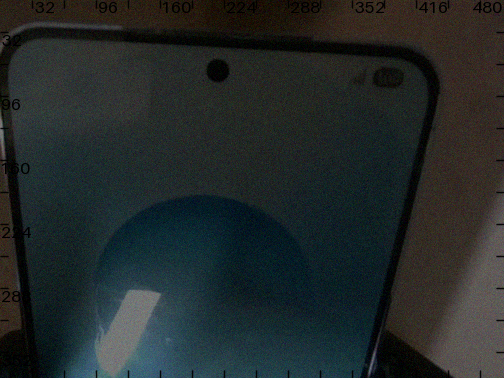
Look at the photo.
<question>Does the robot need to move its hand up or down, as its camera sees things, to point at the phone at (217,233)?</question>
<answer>Up.</answer>
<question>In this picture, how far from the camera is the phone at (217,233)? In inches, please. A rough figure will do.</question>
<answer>3 inches.</answer>
